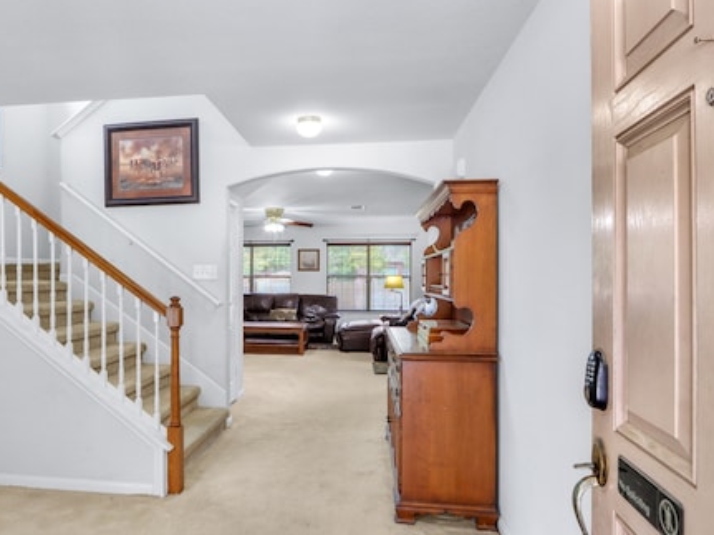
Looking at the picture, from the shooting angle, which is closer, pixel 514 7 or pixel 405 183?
pixel 514 7

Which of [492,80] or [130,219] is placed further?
[130,219]

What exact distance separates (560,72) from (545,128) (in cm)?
21

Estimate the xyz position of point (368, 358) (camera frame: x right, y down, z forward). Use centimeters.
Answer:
(13, 137, 719)

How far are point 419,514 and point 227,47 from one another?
252cm

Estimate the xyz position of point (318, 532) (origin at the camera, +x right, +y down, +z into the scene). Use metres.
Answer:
(-0.20, 1.33, 2.36)

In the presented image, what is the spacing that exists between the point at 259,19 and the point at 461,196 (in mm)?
1262

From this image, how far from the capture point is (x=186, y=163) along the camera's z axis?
13.3ft

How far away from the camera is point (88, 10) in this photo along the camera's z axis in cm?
184

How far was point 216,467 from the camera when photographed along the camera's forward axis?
3062 millimetres

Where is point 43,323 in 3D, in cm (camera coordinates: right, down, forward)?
(-219, 39, 308)

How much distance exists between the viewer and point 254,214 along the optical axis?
8.38 metres

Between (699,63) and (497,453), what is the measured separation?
2.14 meters

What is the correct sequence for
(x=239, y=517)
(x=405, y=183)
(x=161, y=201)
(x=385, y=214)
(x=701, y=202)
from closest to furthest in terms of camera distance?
(x=701, y=202) < (x=239, y=517) < (x=161, y=201) < (x=405, y=183) < (x=385, y=214)

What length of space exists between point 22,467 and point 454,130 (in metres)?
3.67

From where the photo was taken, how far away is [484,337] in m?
2.52

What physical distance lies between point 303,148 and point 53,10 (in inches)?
89.3

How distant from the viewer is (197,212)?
13.3 ft

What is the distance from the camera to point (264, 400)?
476cm

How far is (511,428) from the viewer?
90.4 inches

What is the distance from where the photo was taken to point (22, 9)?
1792 mm

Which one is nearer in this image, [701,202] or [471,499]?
[701,202]

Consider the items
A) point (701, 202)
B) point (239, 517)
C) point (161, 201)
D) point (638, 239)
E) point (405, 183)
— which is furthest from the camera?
point (405, 183)
